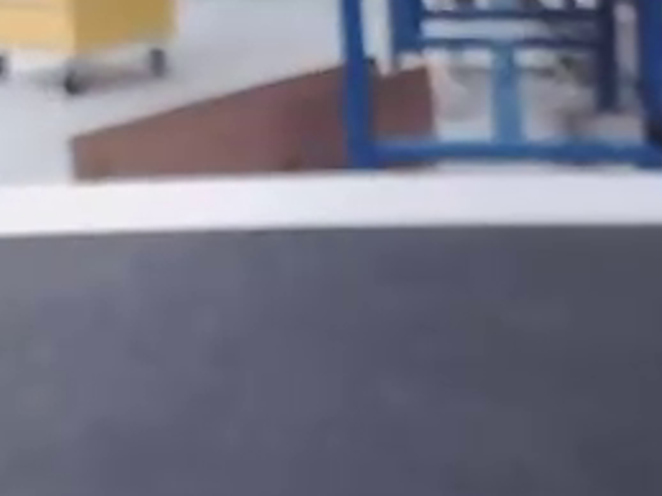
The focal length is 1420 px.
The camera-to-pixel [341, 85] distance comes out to 2.925 m.
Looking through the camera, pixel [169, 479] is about 0.635 m away.
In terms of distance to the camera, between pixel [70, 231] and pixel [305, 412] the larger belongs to pixel [70, 231].
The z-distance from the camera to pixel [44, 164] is 3.342 m.
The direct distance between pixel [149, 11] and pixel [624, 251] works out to 3.430 m.
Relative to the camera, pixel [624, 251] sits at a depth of 0.897 m.
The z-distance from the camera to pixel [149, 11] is 4.170 m.
